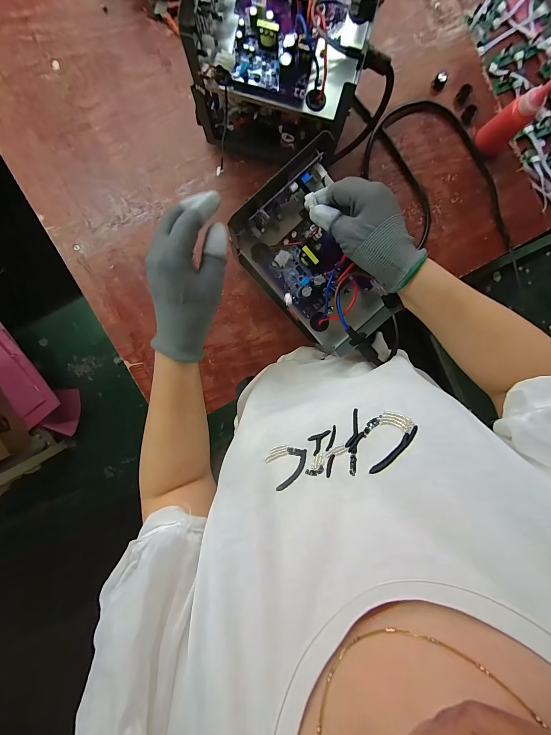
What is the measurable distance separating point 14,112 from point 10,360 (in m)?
0.98

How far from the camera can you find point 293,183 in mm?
327

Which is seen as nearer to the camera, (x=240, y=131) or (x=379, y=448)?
(x=379, y=448)

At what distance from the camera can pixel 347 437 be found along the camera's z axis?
231 mm

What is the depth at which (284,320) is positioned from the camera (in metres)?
0.55

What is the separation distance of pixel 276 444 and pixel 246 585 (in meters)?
0.10

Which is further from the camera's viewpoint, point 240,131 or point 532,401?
point 240,131

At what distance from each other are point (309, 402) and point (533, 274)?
677mm

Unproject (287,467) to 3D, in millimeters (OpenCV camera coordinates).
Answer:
(10, 79, 231)

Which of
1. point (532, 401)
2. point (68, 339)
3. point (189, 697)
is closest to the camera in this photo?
point (189, 697)

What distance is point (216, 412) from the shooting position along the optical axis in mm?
535

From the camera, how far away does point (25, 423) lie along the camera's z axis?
1.14 metres

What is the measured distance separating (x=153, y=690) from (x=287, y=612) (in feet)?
0.30

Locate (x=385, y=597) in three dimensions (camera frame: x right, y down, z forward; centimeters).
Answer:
(6.0, 12.5, 15.8)

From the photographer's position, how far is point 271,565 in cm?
19.1

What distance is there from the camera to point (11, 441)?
108.4 centimetres

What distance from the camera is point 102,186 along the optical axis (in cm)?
51.0

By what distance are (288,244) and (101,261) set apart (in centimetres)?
36.5

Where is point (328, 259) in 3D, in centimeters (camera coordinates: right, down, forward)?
(6.9, -14.1, 37.9)

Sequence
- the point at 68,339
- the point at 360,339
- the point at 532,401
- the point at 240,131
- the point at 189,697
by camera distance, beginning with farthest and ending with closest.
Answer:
the point at 68,339 > the point at 240,131 > the point at 360,339 > the point at 532,401 > the point at 189,697

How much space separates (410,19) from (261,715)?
86.5cm

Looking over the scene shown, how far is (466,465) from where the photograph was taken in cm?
18.5

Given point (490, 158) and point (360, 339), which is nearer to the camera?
point (360, 339)
